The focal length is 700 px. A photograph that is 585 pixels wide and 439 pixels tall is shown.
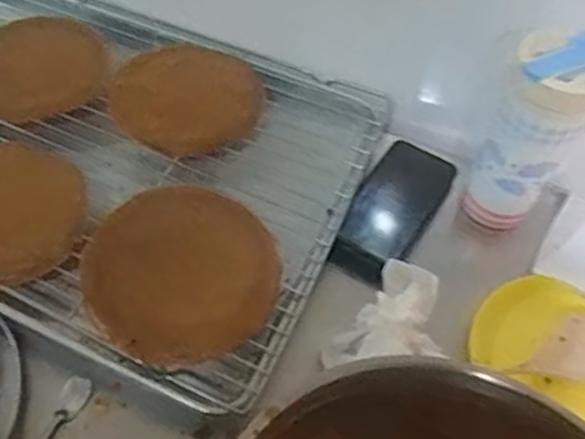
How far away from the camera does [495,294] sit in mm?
702

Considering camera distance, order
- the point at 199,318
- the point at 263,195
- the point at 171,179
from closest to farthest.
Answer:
the point at 199,318 < the point at 171,179 < the point at 263,195

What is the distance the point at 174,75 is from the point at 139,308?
290 mm

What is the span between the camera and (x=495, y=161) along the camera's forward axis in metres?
0.720

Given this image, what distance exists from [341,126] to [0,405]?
0.462m

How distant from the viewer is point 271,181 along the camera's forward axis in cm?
82.2

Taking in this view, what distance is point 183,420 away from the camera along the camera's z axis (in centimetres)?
63.1

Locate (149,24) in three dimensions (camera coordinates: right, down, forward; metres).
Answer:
(-0.188, -0.255, 0.887)

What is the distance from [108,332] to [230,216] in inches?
6.02

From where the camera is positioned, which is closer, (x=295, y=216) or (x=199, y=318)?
(x=199, y=318)

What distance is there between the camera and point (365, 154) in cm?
77.6

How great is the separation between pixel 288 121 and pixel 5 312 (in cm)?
38.0

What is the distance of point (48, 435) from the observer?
609mm

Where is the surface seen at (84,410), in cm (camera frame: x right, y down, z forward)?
(-18.8, 17.1, 62.3)

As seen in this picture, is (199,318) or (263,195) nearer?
(199,318)

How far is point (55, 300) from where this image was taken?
25.78 inches

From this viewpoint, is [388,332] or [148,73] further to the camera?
[148,73]

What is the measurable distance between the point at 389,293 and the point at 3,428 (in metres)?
0.367

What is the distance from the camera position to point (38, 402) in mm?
618

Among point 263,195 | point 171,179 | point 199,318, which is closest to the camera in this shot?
point 199,318

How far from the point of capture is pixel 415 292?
27.00 inches

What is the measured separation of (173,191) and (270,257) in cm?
12.0

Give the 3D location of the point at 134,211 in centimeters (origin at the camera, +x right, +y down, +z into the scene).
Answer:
(-15.6, -0.7, 67.5)
